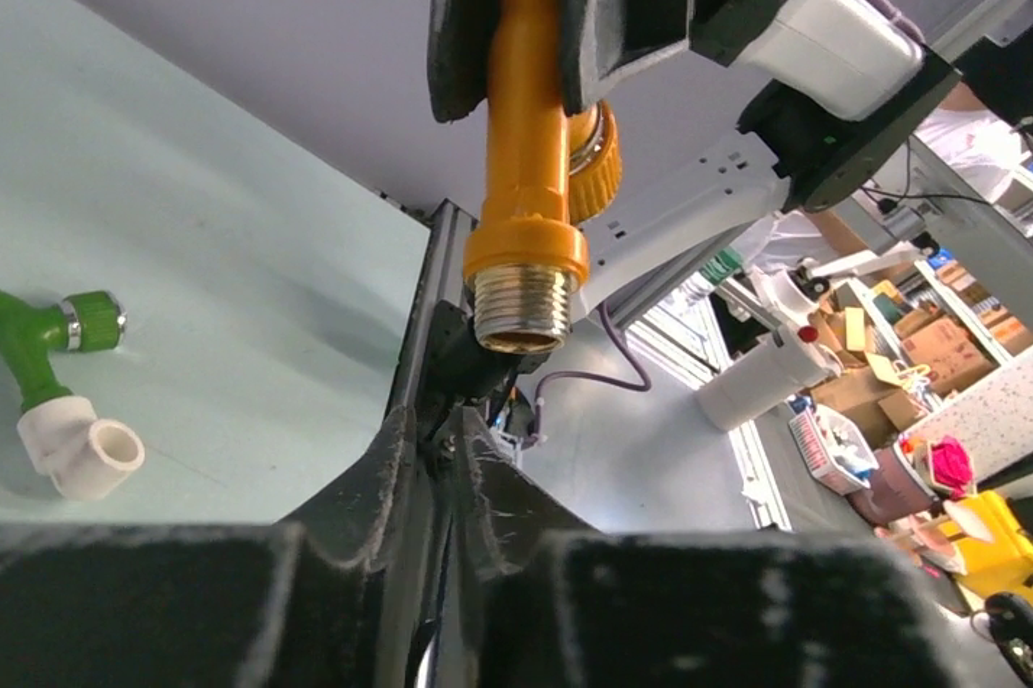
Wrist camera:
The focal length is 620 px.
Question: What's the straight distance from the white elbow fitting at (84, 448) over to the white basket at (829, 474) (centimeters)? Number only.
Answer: 379.5

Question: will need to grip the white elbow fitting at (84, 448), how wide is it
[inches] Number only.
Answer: 1.5

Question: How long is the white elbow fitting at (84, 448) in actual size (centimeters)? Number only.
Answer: 6.0

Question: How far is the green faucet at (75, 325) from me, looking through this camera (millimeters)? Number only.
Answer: 379

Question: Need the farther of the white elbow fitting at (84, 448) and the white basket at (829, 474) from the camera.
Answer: white basket

